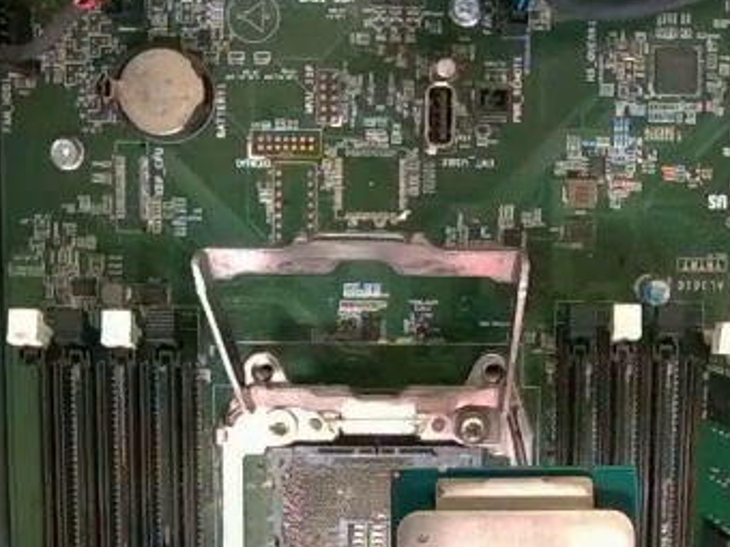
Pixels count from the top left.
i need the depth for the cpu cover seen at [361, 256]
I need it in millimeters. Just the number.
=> 206
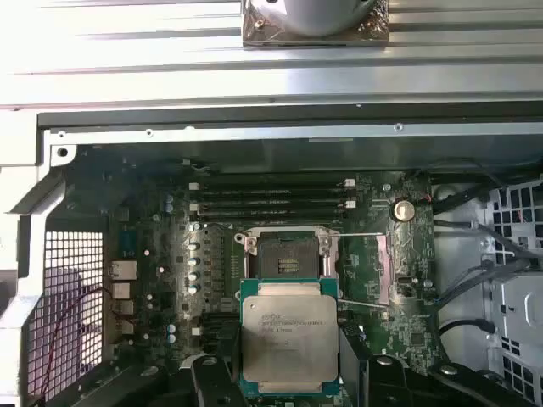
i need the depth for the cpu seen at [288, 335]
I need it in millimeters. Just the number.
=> 152
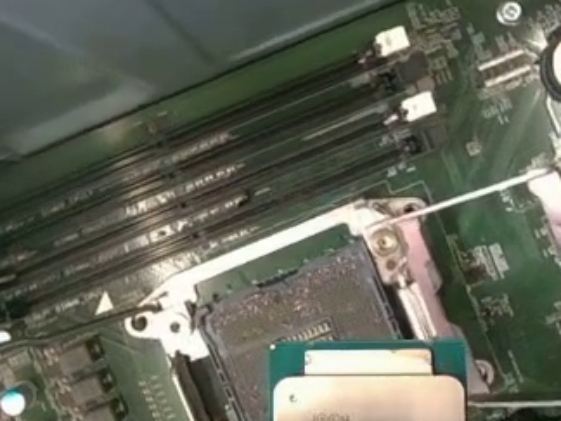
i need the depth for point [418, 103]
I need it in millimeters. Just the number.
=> 198
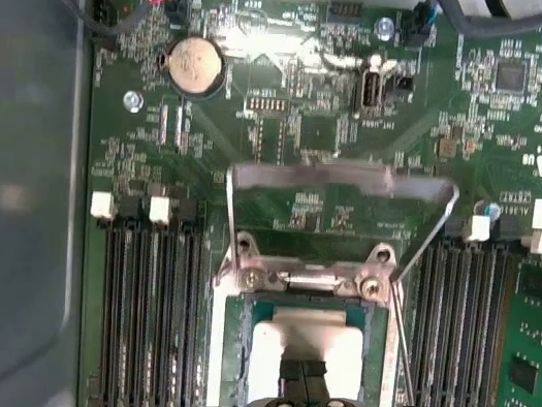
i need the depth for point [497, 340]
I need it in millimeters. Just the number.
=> 159
